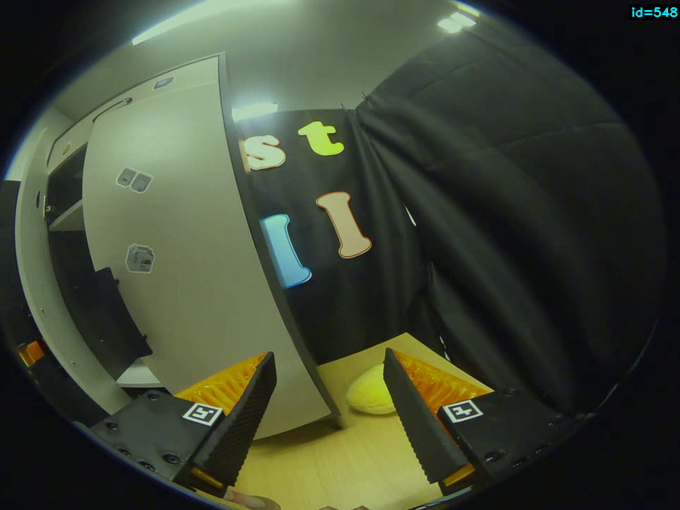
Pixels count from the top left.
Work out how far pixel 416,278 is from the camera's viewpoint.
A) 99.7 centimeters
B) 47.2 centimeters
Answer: A
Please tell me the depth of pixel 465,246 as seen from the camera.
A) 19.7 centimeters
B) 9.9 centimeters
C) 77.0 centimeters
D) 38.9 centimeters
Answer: C
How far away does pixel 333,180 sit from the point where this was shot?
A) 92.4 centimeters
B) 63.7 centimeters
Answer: A
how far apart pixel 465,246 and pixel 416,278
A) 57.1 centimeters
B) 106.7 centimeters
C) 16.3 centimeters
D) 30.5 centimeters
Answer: D
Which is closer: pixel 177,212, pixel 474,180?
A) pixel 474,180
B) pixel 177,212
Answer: B
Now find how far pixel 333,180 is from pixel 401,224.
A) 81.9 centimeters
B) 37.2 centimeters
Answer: B
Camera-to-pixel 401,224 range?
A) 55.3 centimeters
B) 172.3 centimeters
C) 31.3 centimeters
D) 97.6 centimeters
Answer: D
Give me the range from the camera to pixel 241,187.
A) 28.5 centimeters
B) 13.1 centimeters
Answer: A
